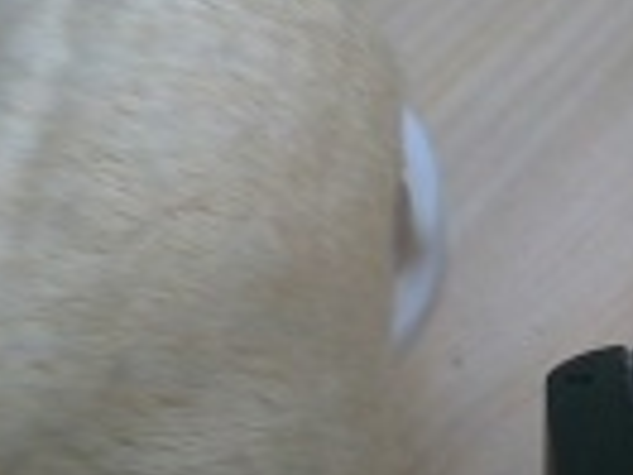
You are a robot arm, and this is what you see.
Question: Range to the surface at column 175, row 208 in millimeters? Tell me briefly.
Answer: It's roughly 115 mm from the lens.

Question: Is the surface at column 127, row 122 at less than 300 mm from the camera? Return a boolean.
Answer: true

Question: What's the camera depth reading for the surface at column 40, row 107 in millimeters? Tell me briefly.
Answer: Somewhere near 122 mm.

